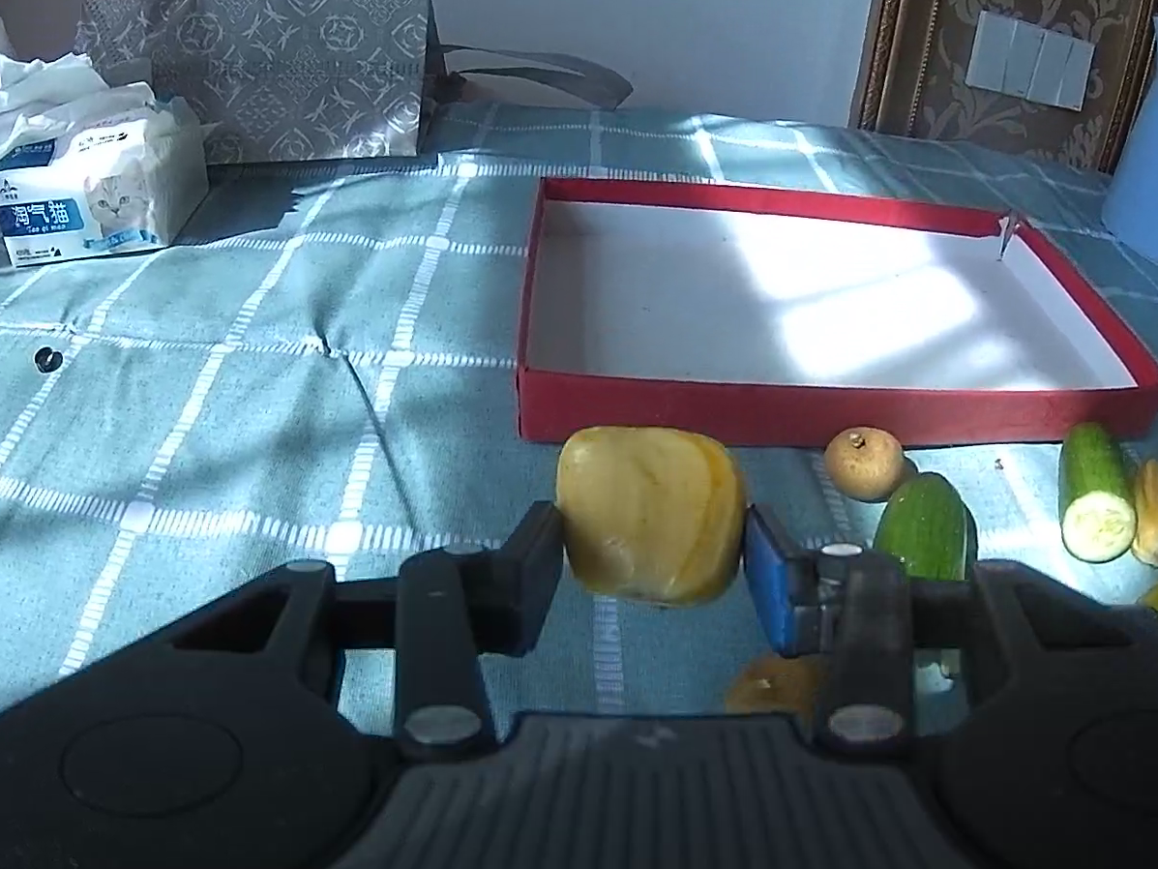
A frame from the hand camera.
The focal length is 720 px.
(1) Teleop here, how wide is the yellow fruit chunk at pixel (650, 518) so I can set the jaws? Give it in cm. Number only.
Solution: 3.6
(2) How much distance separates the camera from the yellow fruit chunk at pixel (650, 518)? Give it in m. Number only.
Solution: 0.131
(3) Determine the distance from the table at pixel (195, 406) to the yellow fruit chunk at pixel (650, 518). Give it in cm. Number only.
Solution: 23.4
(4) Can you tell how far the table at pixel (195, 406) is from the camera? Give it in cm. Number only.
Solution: 26.1
